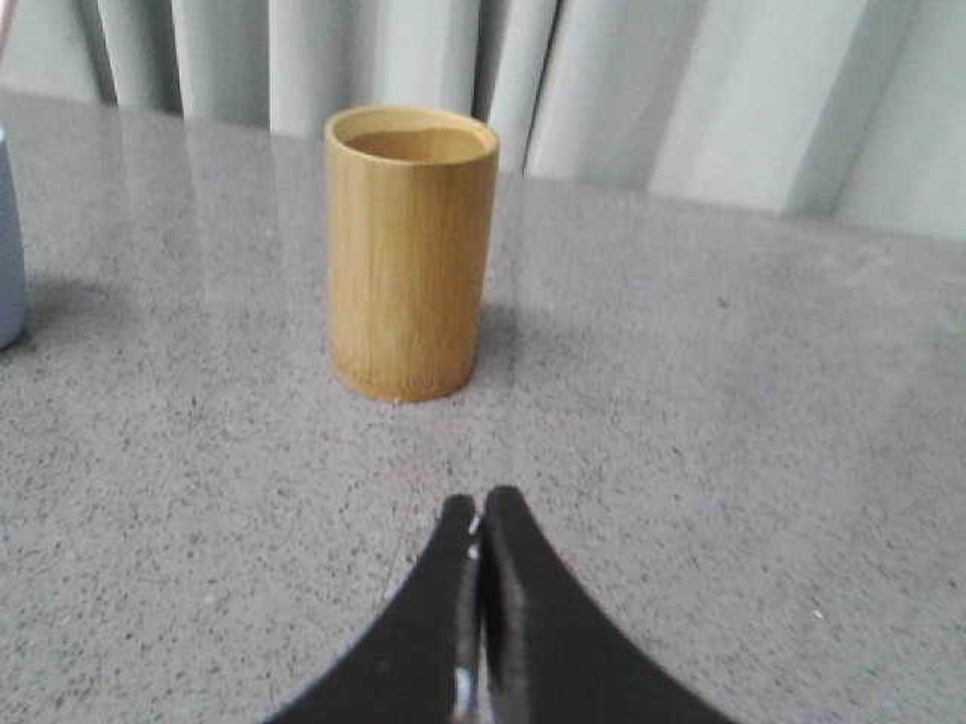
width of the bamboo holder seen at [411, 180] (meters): 0.077
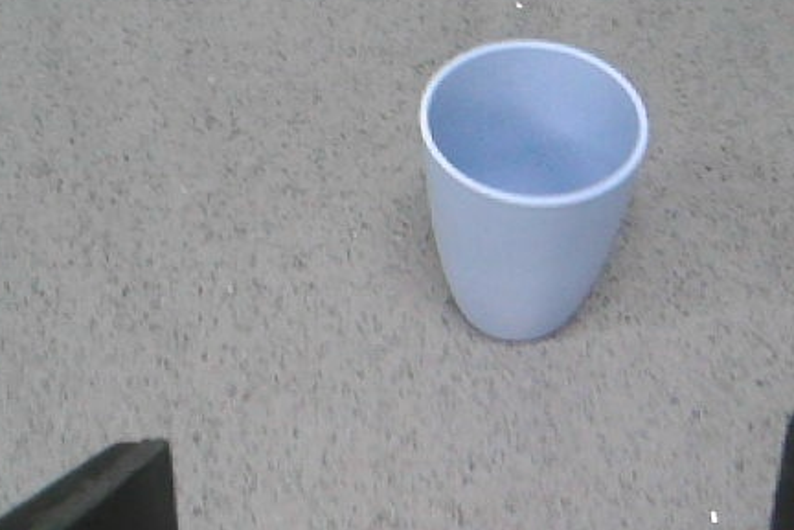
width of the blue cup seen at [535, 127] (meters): 0.070
